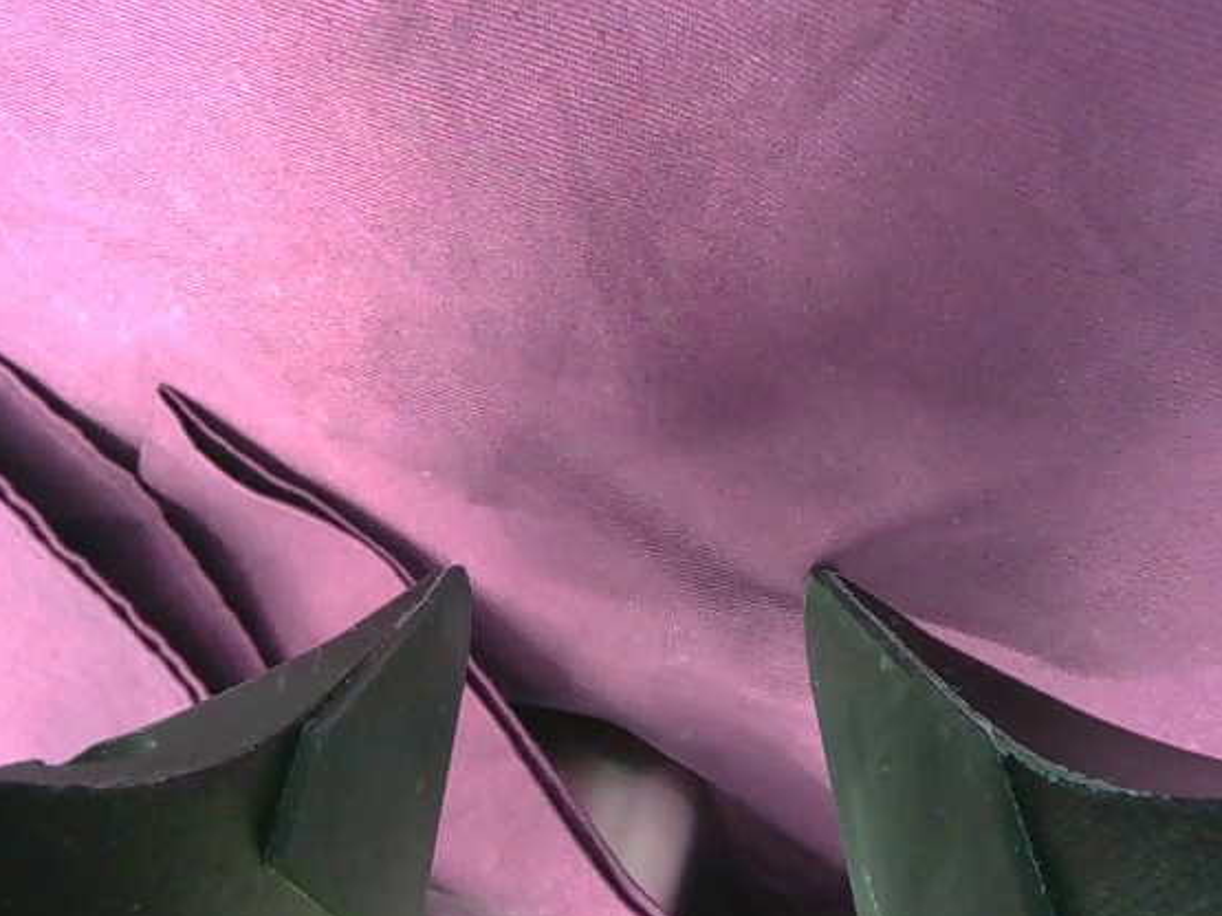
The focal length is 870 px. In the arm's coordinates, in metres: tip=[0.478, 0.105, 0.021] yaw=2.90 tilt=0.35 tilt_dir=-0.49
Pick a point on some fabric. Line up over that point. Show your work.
Fabric: pixel (655, 278)
Spot straight below the gripper: (655, 548)
Gap right in the image ≈ 0.000 m
Gap up in the image ≈ 0.058 m
Image right, in the arm's axes = (cos(yaw), sin(yaw)) = (cos(2.90), sin(2.90)) = (-0.971, 0.239)
Image up, in the arm's axes = (-sin(yaw), cos(yaw)) = (-0.239, -0.971)
Move = gap right × image right + gap up × image up = 0.000 × (-0.971, 0.239) + 0.058 × (-0.239, -0.971) = (-0.014, -0.056) m
Target = tip + move = (0.478, 0.105) + (-0.014, -0.056) = (0.464, 0.049) m
Length of the move = √((-0.014)² + (-0.056)²) = 0.058 m
Lined up already (within 0.02 m)? 0.058 ≥ 0.02, so no
